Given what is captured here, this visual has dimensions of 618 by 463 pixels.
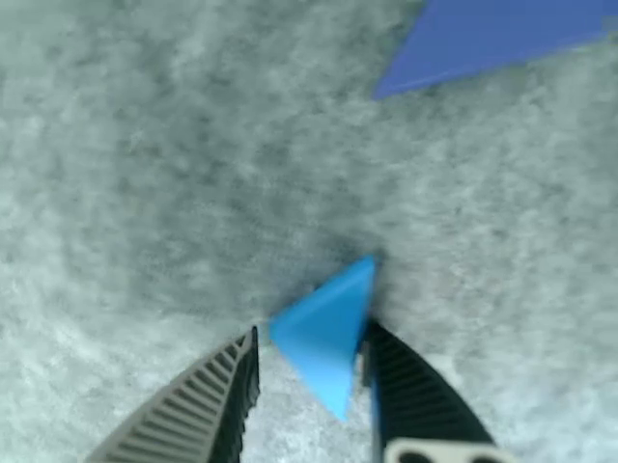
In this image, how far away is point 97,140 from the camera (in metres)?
0.107

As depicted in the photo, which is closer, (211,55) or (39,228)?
(211,55)

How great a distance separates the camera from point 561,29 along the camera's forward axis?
0.084m

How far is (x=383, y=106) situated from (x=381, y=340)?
5.6cm

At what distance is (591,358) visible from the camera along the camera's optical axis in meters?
0.127

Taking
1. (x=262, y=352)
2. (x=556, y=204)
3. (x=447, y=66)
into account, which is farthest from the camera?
(x=262, y=352)

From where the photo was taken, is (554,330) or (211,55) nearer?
(211,55)

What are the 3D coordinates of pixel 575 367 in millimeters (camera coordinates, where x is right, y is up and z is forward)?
(79, -40, 128)

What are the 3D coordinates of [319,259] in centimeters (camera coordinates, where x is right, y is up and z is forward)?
(0.3, -0.8, 11.9)

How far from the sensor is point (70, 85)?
0.337ft

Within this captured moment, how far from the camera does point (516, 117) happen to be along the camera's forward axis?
10.0 cm

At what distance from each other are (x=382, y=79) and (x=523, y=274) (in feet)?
0.211

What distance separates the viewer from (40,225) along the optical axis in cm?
11.8

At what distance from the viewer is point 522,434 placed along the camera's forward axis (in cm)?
14.1

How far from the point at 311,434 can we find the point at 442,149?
103 millimetres

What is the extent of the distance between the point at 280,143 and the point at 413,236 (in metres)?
0.042

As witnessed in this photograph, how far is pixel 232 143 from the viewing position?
0.106 m
